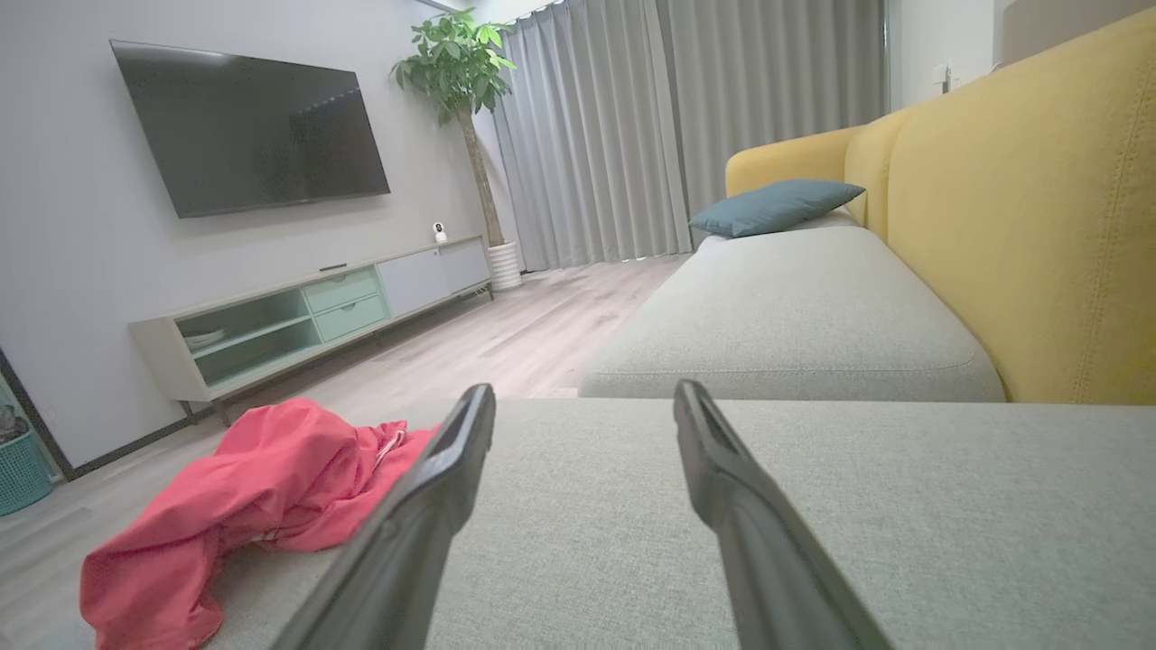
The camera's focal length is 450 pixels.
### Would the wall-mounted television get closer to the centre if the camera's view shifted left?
yes

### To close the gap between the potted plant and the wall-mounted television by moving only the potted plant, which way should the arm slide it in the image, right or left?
left

